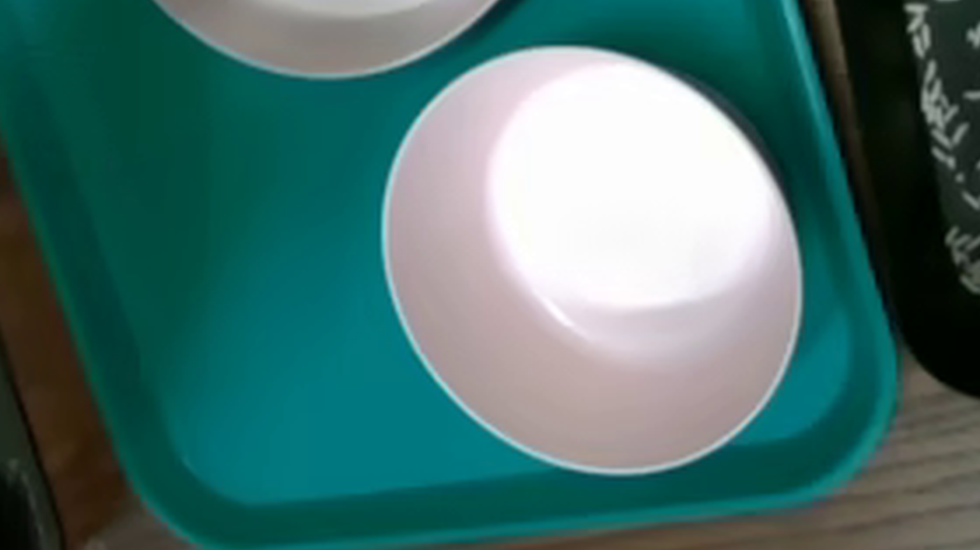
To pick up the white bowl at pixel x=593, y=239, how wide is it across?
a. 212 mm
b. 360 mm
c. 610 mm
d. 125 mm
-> d
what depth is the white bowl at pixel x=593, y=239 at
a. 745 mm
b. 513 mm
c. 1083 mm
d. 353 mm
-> d
